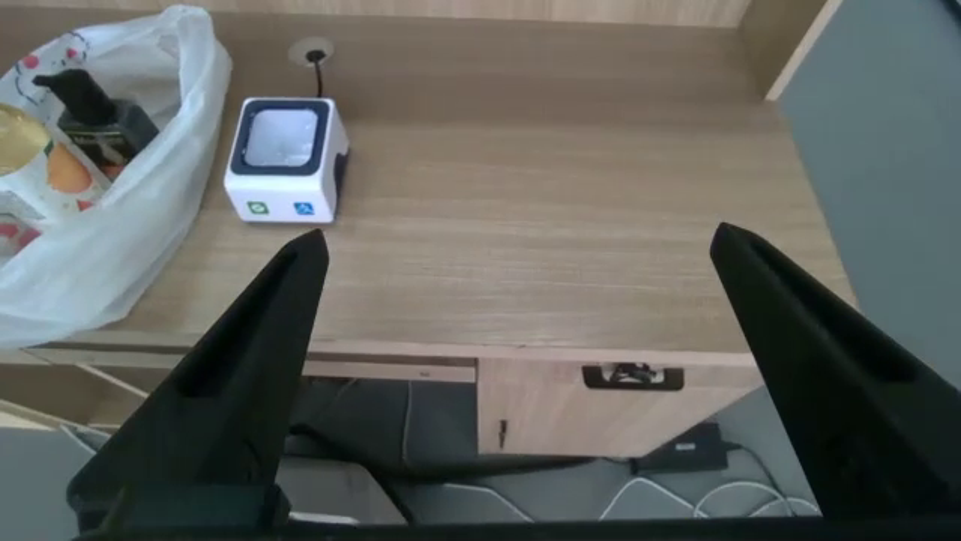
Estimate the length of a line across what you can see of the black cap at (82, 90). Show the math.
Physical size ≈ 3.4 cm
Opposite edges: (66, 109), (92, 79)
Apparent size = √((92 − 66)² + (109 − 79)²) = 40 px
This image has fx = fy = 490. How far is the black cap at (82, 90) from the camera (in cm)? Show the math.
Depth = focal length × physical size / apparent size = 490 × 3.4 / 40 = 41.6 cm
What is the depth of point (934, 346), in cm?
126.0
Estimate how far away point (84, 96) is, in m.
0.42
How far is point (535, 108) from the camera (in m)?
0.59
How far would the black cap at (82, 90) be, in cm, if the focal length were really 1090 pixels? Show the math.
Depth = focal length × physical size / apparent size = 1090 × 3.4 / 40 = 92.7 cm
